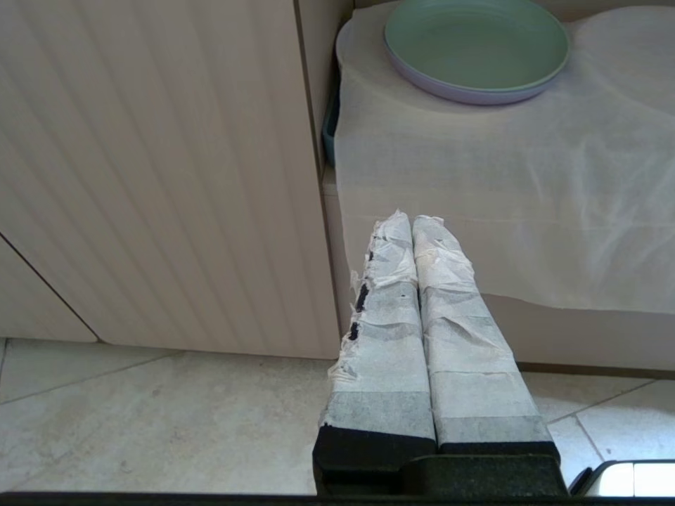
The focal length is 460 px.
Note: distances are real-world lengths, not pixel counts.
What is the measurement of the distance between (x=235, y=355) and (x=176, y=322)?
15.0 cm

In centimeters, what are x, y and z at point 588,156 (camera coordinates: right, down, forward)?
(24.3, -9.3, 42.0)

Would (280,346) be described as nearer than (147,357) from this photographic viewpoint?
Yes

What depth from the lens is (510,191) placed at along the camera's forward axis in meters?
0.445

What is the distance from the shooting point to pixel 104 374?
32.11 inches

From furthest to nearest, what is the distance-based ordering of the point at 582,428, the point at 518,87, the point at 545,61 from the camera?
the point at 582,428 > the point at 545,61 > the point at 518,87

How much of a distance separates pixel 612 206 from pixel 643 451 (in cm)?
47.3

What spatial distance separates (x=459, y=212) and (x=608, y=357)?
1.448 ft

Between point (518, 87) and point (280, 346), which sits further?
point (280, 346)

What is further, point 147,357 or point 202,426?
point 147,357

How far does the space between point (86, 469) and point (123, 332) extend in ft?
0.684

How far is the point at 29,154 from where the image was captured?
464mm

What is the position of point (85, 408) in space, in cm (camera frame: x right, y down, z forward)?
(-41.3, 25.8, 77.9)

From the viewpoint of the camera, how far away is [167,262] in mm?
583

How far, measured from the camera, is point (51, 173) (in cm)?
48.2

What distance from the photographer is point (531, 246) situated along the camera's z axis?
48.2cm

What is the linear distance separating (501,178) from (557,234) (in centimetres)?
9.2

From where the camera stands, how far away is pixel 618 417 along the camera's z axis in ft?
2.301

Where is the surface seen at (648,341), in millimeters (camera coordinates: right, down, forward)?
(460, 131, 632)

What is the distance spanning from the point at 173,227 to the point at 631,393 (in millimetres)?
755

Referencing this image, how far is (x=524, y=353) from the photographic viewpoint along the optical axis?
0.723 metres

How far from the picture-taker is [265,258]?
0.557 m

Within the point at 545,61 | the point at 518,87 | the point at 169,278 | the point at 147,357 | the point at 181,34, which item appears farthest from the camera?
the point at 147,357
